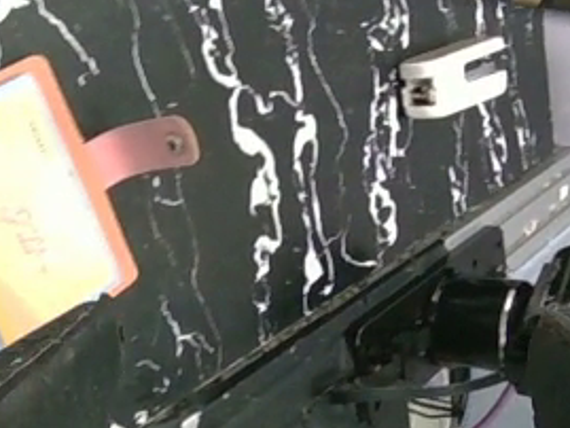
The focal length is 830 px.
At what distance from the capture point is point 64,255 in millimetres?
334

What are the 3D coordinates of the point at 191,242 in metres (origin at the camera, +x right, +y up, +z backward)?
(-0.044, -0.014, -0.397)

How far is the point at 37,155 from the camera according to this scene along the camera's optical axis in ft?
1.059

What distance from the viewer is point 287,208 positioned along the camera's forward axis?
447 mm

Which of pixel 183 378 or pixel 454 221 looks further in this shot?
pixel 454 221

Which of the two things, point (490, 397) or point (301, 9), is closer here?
point (301, 9)

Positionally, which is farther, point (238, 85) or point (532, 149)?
point (532, 149)

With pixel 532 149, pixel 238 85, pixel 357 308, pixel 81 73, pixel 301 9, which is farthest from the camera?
pixel 532 149

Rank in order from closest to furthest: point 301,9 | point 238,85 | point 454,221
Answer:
point 238,85, point 301,9, point 454,221

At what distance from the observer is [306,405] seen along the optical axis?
1.547ft

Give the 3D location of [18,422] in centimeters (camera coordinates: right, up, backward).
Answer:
(-3.3, -2.6, -10.5)

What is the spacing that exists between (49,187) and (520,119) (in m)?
0.445

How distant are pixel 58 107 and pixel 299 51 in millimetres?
159

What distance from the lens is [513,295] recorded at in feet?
1.692

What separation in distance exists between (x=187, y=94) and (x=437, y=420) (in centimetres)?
31.3

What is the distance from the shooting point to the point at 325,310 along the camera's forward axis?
48.6cm

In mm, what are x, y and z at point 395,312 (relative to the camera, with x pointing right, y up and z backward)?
(70, -62, -520)

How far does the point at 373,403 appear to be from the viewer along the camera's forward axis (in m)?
0.511

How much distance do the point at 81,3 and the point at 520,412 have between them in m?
0.514

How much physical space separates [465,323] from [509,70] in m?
0.227

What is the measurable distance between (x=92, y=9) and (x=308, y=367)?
0.231 m

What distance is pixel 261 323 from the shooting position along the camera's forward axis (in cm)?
43.6

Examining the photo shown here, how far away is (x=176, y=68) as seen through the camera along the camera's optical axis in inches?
15.14
